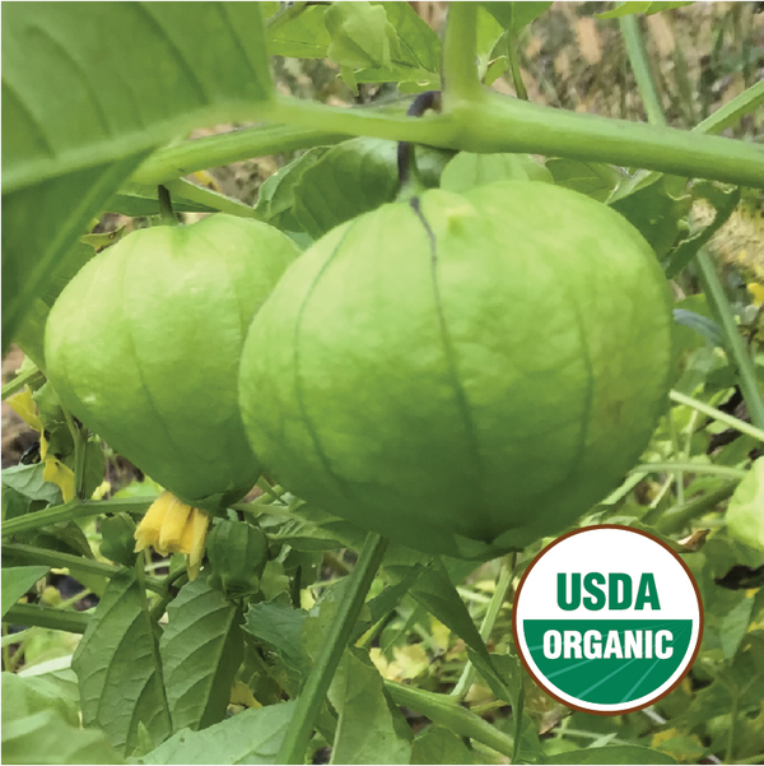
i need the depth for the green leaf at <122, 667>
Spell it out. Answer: twenty-one centimetres
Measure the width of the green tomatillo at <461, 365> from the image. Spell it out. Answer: five centimetres
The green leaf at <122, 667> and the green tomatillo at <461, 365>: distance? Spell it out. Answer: twelve centimetres
